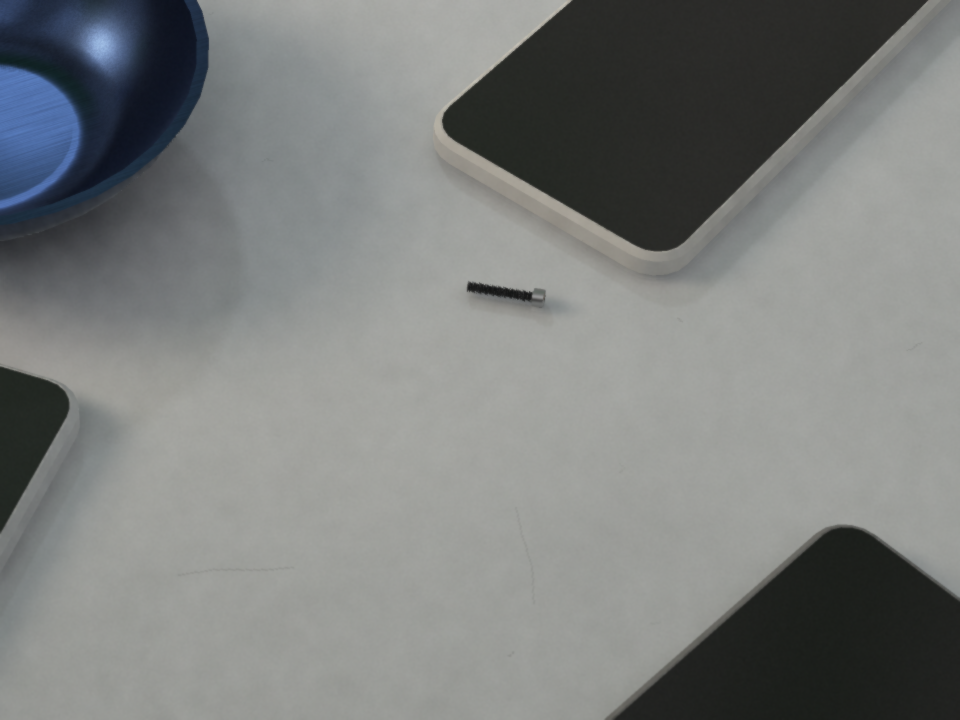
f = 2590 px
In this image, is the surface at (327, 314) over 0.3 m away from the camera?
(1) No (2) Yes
(2)

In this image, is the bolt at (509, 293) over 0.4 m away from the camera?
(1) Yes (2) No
(1)

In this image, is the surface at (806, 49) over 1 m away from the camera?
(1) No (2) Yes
(1)

